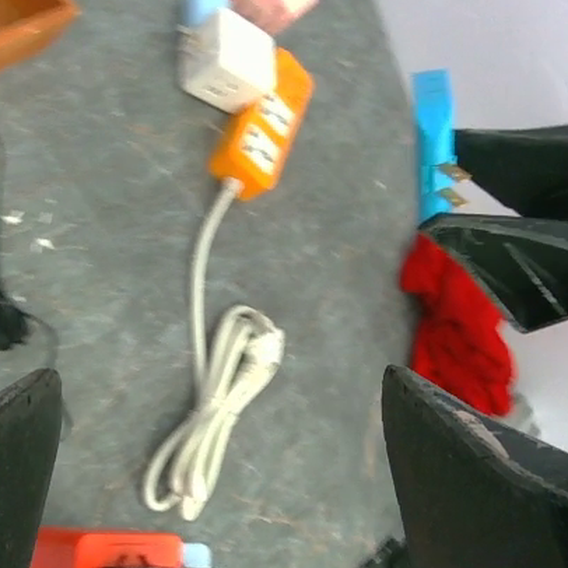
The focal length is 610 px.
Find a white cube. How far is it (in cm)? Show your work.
Position in the image: (227, 53)
Opposite edges: (187, 36), (272, 90)
Apparent span = sqrt((272 - 187)**2 + (90 - 36)**2) = 101 px
Real span ~ 8.3 cm
Depth = focal length * real span / apparent span = 610 * 8.3 / 101 = 50.1 cm
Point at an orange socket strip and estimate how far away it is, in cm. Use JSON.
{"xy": [252, 151], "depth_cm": 50.4}
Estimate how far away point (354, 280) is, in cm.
61.6
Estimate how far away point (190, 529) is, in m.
0.42
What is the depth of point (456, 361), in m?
0.65
